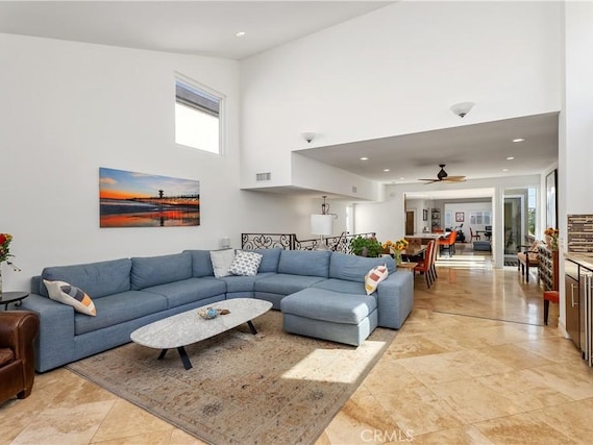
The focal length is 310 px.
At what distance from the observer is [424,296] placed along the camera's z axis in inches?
204

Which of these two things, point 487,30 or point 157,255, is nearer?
point 487,30

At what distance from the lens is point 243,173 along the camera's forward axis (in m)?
6.03

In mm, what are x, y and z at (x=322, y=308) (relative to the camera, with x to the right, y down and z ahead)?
(278, 915, 3275)

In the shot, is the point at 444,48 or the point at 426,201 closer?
the point at 444,48

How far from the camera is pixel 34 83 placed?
351cm

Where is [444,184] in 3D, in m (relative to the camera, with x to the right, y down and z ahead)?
(4.32, -1.09, 8.92)

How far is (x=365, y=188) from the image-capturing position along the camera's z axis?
28.3 ft

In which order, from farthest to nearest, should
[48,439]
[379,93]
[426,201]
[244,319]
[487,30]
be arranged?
[426,201], [379,93], [487,30], [244,319], [48,439]

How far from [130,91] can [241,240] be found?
10.0ft

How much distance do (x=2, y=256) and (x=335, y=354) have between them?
3.18 meters

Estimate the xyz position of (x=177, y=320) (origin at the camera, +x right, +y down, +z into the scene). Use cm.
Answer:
(-116, 96, 309)

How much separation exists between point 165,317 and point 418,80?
14.6ft

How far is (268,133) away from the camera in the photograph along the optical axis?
5677 mm

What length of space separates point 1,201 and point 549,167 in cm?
946

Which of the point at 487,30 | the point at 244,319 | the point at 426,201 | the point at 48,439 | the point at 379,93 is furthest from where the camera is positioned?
the point at 426,201

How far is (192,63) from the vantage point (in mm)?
5244

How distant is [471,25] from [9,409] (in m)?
5.88

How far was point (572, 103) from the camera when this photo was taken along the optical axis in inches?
127

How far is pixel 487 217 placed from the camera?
611 inches

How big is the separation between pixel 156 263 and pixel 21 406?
2155 mm

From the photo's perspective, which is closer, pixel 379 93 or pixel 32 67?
pixel 32 67

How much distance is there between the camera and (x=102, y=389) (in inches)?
98.6
